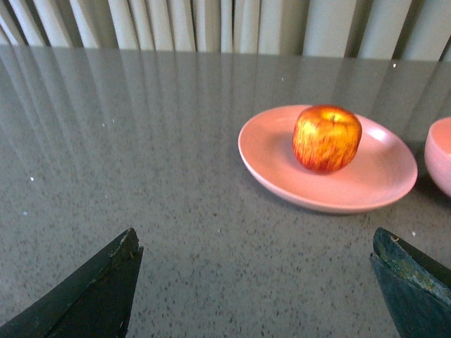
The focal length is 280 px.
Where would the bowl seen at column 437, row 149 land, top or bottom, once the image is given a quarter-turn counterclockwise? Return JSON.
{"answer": "top"}
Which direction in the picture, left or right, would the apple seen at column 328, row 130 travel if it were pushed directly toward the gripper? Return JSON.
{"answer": "left"}
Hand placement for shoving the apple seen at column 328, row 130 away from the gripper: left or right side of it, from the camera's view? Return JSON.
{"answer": "left"}
